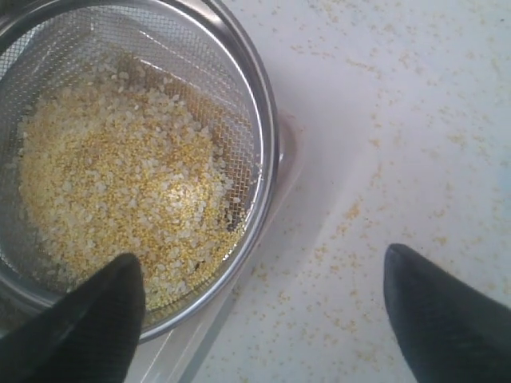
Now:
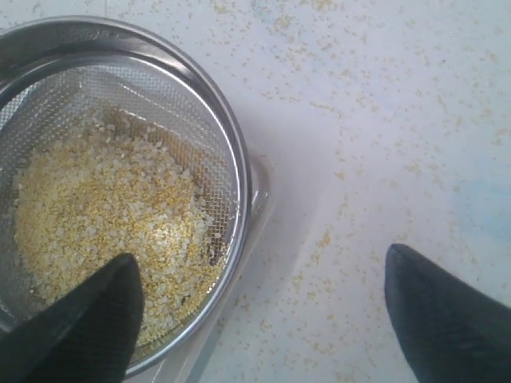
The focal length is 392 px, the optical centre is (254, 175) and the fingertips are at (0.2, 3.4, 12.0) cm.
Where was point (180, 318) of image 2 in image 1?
[193, 284]
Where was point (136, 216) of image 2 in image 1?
[149, 174]
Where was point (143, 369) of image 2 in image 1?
[153, 336]
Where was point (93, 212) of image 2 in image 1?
[103, 167]
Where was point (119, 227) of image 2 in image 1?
[131, 184]
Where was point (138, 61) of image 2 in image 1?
[157, 2]
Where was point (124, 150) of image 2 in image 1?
[138, 102]
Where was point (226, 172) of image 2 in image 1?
[248, 132]
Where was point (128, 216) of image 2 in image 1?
[140, 174]
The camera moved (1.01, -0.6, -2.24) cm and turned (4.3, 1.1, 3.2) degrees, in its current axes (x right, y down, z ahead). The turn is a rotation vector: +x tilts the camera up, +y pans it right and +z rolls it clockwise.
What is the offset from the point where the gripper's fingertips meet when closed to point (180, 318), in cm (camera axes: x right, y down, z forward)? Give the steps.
Match in image 1: (193, 284)
Lens distortion: small
Without the rotation = (193, 284) rotated by (-4.3, -1.1, -3.2) degrees = (191, 320)
Shift in x = 191 - 180 = 11 px
Pixels from centre = 191 - 254 = -63 px
Depth = (focal length * move right - pixels from centre * move ahead) / shift = (392 * 1.01 - (-63) * (-2.24)) / 11 = (395.92 - 141.12) / 11 = 254.8 / 11 = 23.2 cm
Right of the camera = (x - centre x) * depth / focal length = (180 - 254) * 23.2 / 392 = -4.4 cm
Down from the camera = (y - centre y) * depth / focal length = (318 - 175) * 23.2 / 392 = 8.5 cm
Offset = (right, down, depth) - fingertips = (-4.4, 8.5, 23.2) - (0.2, 3.4, 12.0) = (-4.6, 5.1, 11.2) cm
Between the fingers? no
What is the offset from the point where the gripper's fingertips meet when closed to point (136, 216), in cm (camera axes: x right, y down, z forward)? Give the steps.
Match in image 1: (149, 174)
Lens distortion: small
Without the rotation = (149, 174) rotated by (-4.3, -1.1, -3.2) degrees = (141, 210)
Shift in y = 210 - 216 = -6 px, too small to triangulate
Depth: about 25.0 cm
Right of the camera = (x - centre x) * depth / focal length = (136 - 254) * 25.0 / 392 = -7.5 cm
Down from the camera = (y - centre y) * depth / focal length = (216 - 175) * 25.0 / 392 = 2.6 cm
Offset = (right, down, depth) - fingertips = (-7.5, 2.6, 25.0) - (0.2, 3.4, 12.0) = (-7.7, -0.8, 13.0) cm
Between the fingers? no
